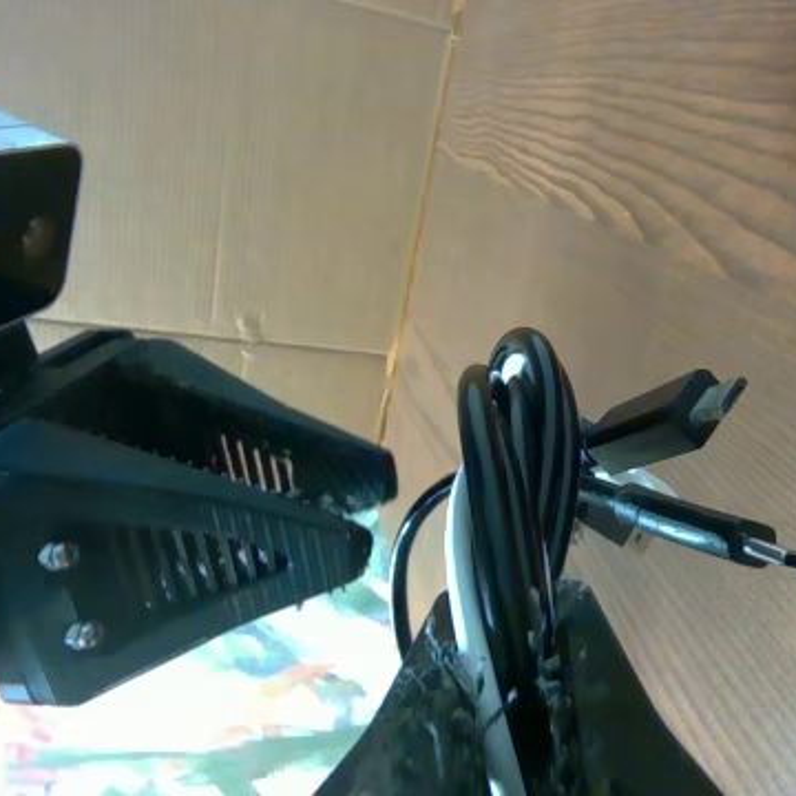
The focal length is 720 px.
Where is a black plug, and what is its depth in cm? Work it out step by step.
Location: (660, 427)
Edges: (655, 390), (682, 451)
Apparent size = sqrt((682 - 655)**2 + (451 - 390)**2) = 67 px
Real size ~ 1.3 cm
Distance = focal length * real size / apparent size = 720 * 1.3 / 67 = 14.0 cm
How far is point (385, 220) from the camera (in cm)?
83.8
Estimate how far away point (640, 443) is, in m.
0.14
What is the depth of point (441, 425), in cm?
68.0
